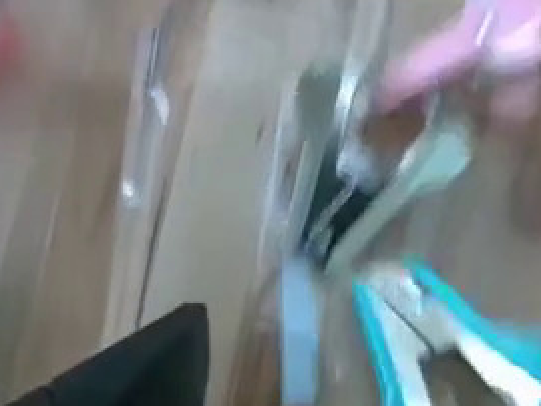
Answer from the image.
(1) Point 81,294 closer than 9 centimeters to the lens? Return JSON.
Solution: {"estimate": false}
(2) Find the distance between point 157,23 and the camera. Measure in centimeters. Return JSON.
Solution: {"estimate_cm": 24.4}
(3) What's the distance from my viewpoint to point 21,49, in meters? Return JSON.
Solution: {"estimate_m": 0.239}
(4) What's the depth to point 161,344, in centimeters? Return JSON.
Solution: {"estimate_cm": 8.9}
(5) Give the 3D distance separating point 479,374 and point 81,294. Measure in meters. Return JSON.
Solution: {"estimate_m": 0.128}
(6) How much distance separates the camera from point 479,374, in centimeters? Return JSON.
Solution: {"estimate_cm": 19.4}
